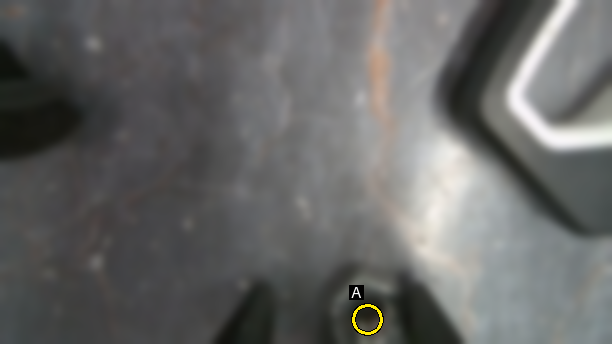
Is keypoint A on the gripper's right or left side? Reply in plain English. From what I can see, right.
